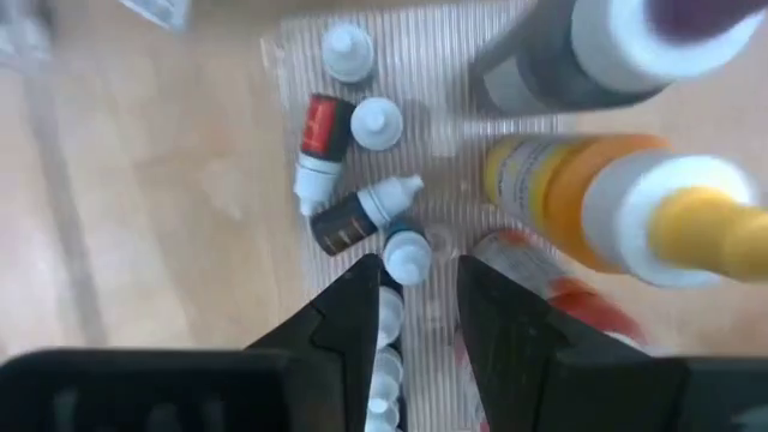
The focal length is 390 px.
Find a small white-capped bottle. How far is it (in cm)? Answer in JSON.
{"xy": [406, 251], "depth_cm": 13.8}
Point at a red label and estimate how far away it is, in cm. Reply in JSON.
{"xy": [319, 121], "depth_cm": 14.6}
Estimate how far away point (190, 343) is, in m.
0.192
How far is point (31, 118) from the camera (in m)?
0.171
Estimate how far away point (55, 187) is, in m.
0.177
